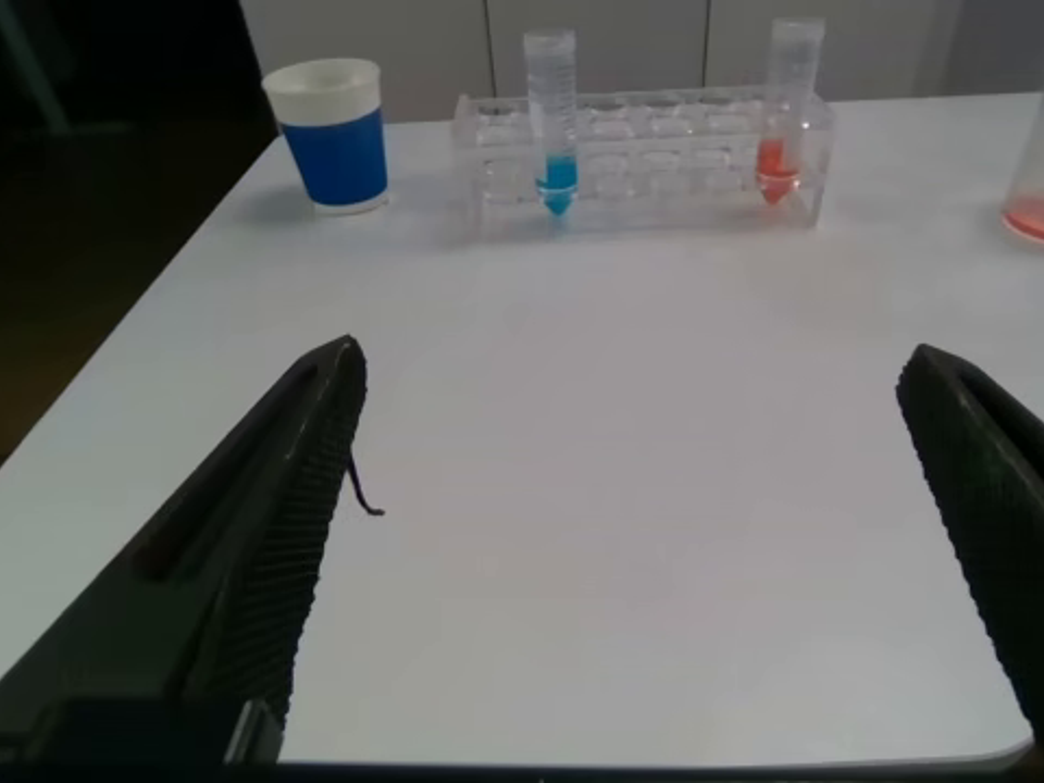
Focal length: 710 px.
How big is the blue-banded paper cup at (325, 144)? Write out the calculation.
True size: about 10.4 cm
Edges: (320, 62), (330, 211)
Apparent size = sqrt((330 - 320)^2 + (211 - 62)^2) = 149 px
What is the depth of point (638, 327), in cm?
39.1
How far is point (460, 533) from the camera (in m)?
0.285
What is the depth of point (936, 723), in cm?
21.9
